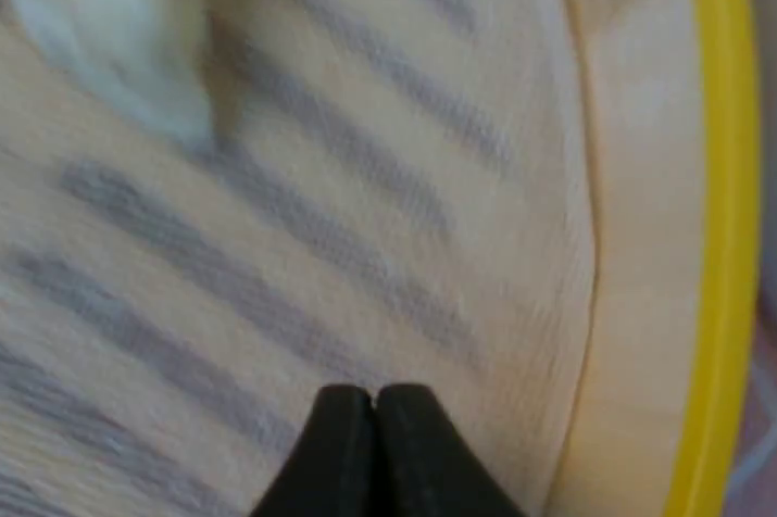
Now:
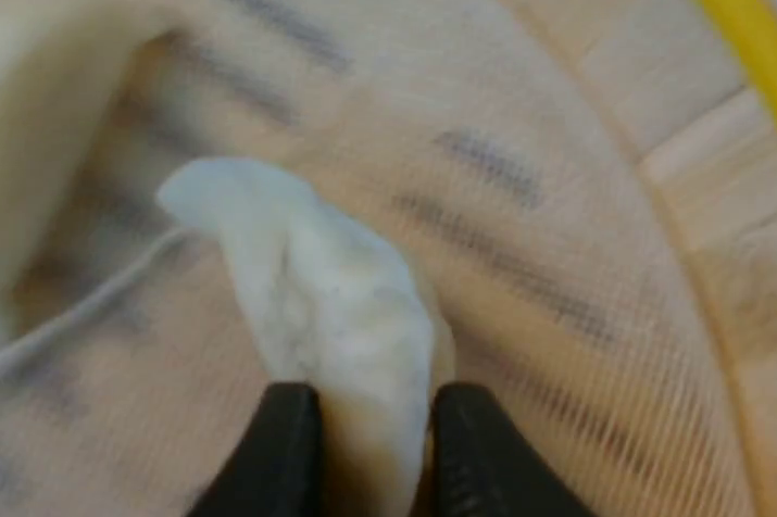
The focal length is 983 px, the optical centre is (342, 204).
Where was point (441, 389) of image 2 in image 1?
on the gripper
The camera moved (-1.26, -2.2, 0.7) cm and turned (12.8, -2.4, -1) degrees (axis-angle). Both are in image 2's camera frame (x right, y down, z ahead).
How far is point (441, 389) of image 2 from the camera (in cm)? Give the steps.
Match in image 1: it moves with the camera, so can't triangulate
Estimated depth ≈ 11.3 cm
